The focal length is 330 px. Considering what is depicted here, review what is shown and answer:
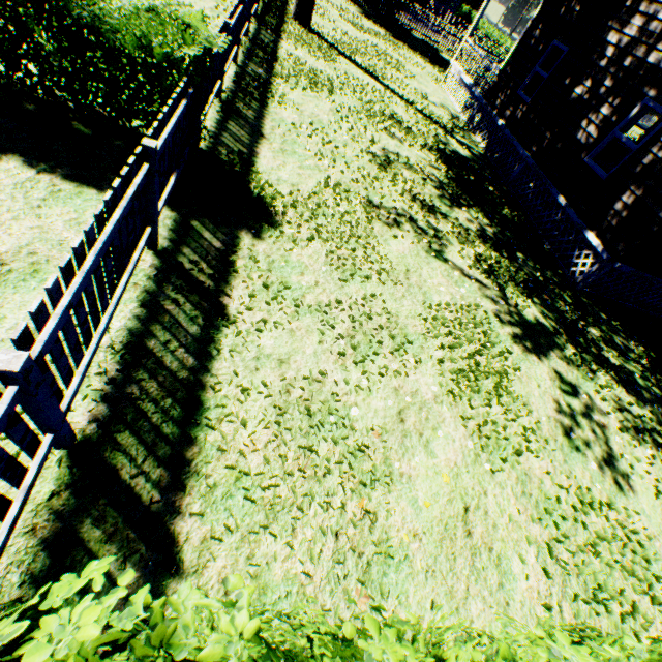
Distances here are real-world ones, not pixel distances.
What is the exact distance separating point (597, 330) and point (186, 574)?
927 cm

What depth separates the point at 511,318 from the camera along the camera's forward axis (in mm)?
6668

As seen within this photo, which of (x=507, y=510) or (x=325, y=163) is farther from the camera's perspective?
(x=325, y=163)

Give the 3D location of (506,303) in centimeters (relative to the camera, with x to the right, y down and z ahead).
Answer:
(367, -57, 692)

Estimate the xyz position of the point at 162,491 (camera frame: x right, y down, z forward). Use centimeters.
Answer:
(-145, 138, 285)

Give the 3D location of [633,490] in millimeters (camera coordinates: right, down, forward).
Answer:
(4656, 2459, 5094)

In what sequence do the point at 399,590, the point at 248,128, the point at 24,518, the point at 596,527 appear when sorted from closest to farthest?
1. the point at 24,518
2. the point at 399,590
3. the point at 596,527
4. the point at 248,128

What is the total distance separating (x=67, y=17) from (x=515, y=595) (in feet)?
27.1

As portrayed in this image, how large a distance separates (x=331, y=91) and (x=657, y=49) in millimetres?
8160

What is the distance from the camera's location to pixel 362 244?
6.13 meters

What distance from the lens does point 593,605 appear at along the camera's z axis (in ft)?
12.3

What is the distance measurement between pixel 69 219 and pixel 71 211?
0.52 ft

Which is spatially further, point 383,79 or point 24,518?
point 383,79

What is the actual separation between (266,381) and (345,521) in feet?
5.39

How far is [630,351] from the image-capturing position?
25.7 ft

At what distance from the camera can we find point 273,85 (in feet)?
29.0

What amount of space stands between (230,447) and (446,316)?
4.27 m

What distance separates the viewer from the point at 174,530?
271cm

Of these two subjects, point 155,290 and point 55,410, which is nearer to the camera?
point 55,410

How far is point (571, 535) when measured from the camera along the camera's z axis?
4.18 metres

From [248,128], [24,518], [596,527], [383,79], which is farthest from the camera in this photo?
[383,79]

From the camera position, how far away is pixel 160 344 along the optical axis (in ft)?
11.8

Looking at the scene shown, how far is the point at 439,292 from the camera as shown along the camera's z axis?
20.4ft
